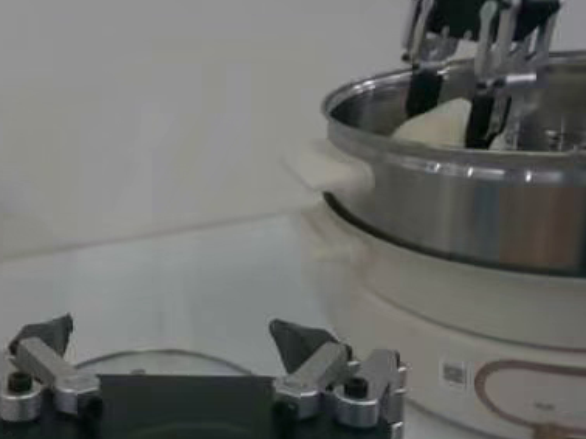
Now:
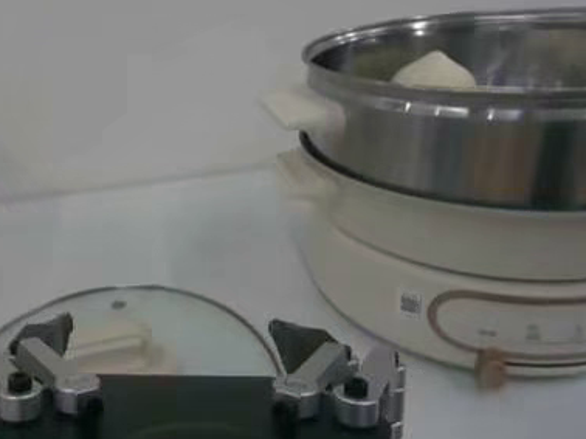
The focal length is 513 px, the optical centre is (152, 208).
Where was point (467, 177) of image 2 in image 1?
[513, 242]
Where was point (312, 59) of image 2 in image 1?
[331, 112]
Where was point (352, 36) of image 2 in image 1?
[370, 84]
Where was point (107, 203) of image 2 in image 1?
[121, 257]
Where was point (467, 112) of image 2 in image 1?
[502, 174]
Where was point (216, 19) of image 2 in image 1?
[226, 68]
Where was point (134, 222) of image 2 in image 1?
[149, 277]
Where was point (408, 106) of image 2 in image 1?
[437, 166]
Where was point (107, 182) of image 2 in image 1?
[120, 234]
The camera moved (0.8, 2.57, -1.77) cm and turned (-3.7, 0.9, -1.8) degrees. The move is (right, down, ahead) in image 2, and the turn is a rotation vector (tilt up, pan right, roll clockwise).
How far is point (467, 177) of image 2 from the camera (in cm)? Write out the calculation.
In image 1: (513, 242)
Lens distortion: small
With the camera's turn undone = (513, 242) rotated by (3.7, -0.9, 1.8) degrees = (499, 220)
Parallax in y = 220 − 177 = 43 px
Pixels from centre = 220 − 208 = 12 px
Depth = (focal length × move down − pixels from centre × move ahead) / parallax = (513 × 2.57 − 12 × (-1.77)) / 43 = (1318.41 − (-21.24)) / 43 = 1339.65 / 43 = 31.2 cm
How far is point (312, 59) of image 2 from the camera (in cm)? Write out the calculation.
In image 1: (331, 112)
Lens distortion: small
With the camera's turn undone = (331, 112) rotated by (3.7, -0.9, 1.8) degrees = (328, 84)
Parallax in y = 84 − 59 = 25 px
Pixels from centre = 84 − 208 = -124 px
Depth = (focal length × move down − pixels from centre × move ahead) / parallax = (513 × 2.57 − (-124) × (-1.77)) / 25 = (1318.41 − 219.48) / 25 = 1098.93 / 25 = 44.0 cm
